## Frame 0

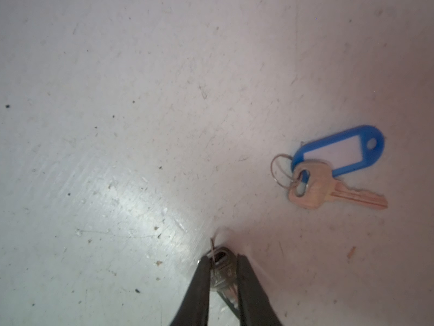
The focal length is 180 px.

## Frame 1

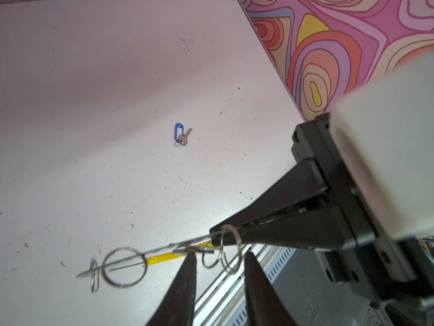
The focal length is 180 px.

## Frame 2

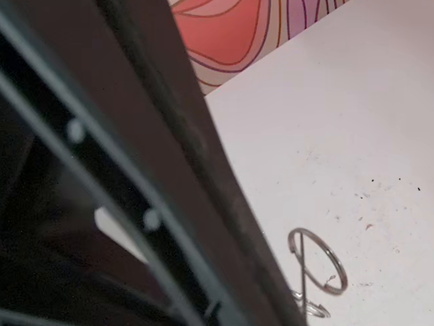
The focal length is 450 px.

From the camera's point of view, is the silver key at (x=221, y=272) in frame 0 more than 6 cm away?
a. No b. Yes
b. Yes
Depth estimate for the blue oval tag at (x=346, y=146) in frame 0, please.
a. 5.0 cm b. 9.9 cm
b. 9.9 cm
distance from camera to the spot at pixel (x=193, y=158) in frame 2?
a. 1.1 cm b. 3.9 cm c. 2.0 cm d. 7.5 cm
d. 7.5 cm
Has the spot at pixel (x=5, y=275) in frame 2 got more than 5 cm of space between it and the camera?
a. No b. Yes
b. Yes
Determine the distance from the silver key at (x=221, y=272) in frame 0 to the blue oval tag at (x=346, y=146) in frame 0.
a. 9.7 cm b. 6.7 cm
a. 9.7 cm
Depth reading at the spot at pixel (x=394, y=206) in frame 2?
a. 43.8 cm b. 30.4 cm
a. 43.8 cm
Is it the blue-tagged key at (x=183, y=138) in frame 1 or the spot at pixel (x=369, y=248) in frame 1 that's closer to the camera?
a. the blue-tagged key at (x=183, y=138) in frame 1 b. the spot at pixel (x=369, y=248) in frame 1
b. the spot at pixel (x=369, y=248) in frame 1
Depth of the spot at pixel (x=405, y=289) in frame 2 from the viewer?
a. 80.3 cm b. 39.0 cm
b. 39.0 cm
